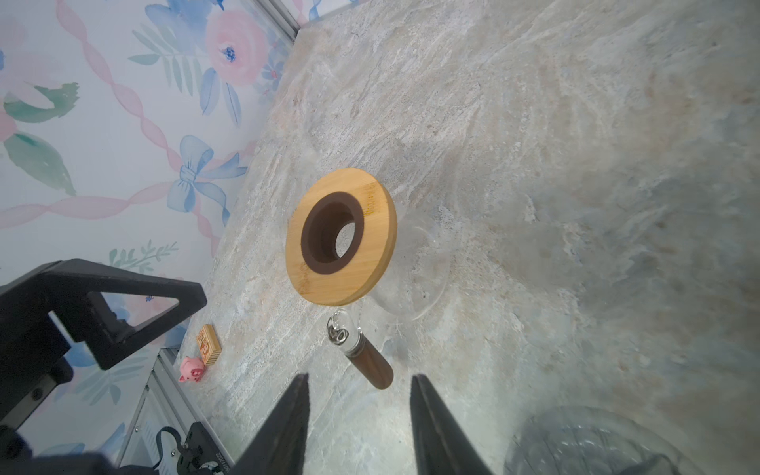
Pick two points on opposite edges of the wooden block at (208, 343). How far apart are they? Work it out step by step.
Real span: about 6.2 cm
Edge pixels: (203, 325), (214, 363)
Apparent span = sqrt((214 - 203)^2 + (363 - 325)^2) = 40 px
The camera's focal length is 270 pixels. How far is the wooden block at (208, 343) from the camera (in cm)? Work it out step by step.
Depth = focal length * real span / apparent span = 270 * 6.2 / 40 = 41.9 cm
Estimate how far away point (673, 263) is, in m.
0.181
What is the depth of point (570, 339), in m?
0.200
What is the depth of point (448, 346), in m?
0.247
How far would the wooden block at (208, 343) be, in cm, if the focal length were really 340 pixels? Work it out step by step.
Depth = focal length * real span / apparent span = 340 * 6.2 / 40 = 52.7 cm
